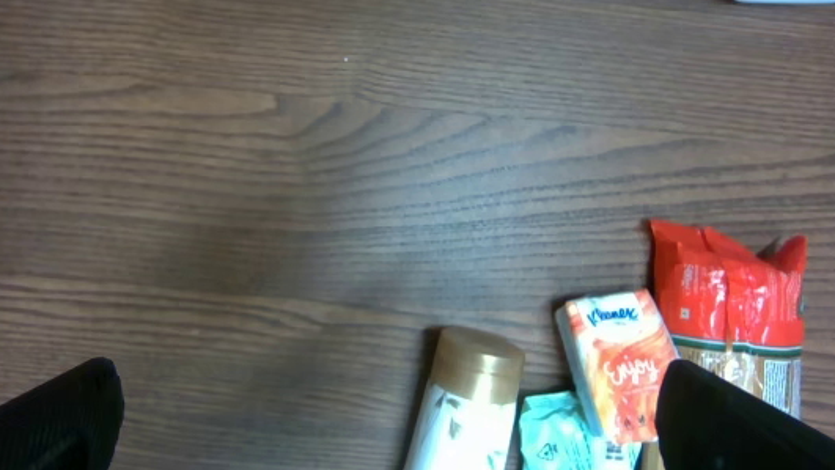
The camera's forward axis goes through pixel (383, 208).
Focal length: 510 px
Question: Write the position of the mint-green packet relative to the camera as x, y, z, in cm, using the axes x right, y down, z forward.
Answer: (10.6, 13.9, 27.9)

